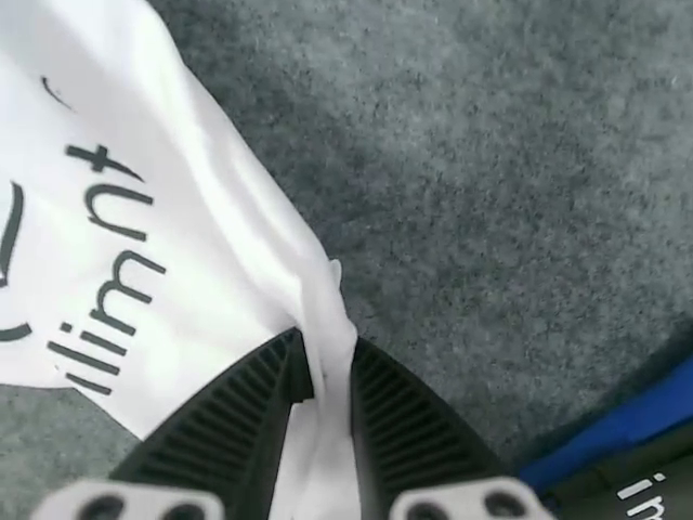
Query: the point at 121,297 further than 11in from cam
Result: no
Query: the point at 167,268 further than 4in from cam
Result: yes
Query: the point at 618,374 further than 6in from cam
Result: yes
Query: the point at 435,212 further than 10in from cam
Result: no
